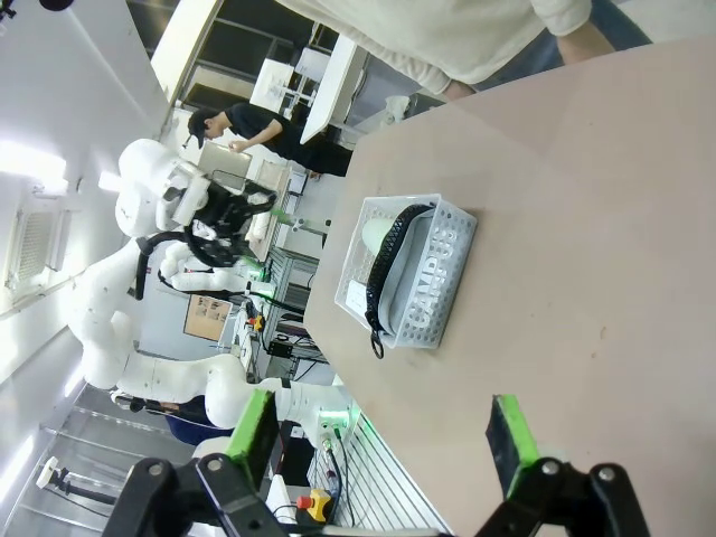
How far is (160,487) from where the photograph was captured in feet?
0.29

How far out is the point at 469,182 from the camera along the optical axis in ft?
1.93

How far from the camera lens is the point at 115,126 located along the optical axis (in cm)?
355.7

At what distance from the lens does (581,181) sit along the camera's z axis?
1.249ft

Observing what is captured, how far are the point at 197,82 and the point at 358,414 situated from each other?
665.8 centimetres

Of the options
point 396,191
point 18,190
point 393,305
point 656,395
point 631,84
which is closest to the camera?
point 656,395

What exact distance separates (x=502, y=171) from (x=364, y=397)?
46.8cm

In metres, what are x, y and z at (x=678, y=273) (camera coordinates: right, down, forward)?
(0.260, -0.002, 0.257)

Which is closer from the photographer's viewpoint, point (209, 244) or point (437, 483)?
point (437, 483)

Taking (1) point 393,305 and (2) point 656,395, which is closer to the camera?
(2) point 656,395

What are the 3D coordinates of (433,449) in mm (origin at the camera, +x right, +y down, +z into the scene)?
(101, 233, 507)

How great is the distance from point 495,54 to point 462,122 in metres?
0.13

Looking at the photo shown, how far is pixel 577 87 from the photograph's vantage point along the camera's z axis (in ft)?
1.31

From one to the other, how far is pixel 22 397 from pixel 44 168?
2084 millimetres

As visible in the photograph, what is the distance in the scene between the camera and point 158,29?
464.9 cm

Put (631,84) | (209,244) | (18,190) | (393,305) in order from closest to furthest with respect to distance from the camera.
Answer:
(631,84) < (393,305) < (209,244) < (18,190)

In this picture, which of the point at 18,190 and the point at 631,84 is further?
the point at 18,190

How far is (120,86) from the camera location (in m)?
3.23

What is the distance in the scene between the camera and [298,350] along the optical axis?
2.75 metres

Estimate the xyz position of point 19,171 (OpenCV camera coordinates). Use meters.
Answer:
(-2.329, -0.720, 2.009)

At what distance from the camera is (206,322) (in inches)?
121.15

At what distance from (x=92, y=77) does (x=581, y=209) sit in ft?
11.97

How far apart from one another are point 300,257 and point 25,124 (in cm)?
223.4
